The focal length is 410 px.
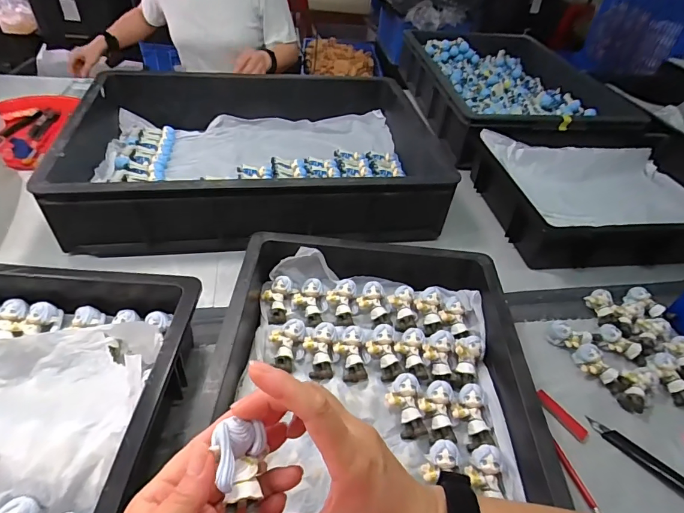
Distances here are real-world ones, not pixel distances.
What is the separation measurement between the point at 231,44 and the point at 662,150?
105.2cm

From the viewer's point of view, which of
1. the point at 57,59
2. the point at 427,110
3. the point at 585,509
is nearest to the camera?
the point at 585,509

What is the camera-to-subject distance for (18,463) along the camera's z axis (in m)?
0.33

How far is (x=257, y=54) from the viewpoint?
99.6 cm

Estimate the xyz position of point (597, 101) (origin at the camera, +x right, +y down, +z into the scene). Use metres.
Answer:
(0.551, -0.334, 0.885)

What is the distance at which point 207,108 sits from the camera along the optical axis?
0.83 meters

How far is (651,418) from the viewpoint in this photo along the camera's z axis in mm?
453

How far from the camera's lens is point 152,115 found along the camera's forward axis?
0.81 metres

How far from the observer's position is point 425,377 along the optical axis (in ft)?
1.49

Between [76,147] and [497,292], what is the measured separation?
62.9 cm

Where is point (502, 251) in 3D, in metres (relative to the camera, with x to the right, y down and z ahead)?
(0.267, -0.008, 0.685)

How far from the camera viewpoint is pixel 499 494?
0.36 m

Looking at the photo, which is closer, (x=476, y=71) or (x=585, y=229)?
(x=585, y=229)

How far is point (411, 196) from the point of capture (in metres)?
0.60

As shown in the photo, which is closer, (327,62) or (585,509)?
(585,509)

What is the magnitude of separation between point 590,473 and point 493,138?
56.1 cm

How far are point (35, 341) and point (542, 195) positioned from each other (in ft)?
2.60

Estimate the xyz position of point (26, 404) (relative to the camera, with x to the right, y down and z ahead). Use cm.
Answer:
(-29.4, 13.8, 38.3)

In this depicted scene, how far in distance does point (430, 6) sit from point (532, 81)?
3.235 ft

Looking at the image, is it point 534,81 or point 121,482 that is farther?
point 534,81

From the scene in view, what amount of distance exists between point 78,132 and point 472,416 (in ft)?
2.19

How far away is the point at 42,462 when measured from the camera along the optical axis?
336mm

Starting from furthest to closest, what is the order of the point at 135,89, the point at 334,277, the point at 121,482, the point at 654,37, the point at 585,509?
the point at 654,37 > the point at 135,89 > the point at 334,277 > the point at 585,509 > the point at 121,482
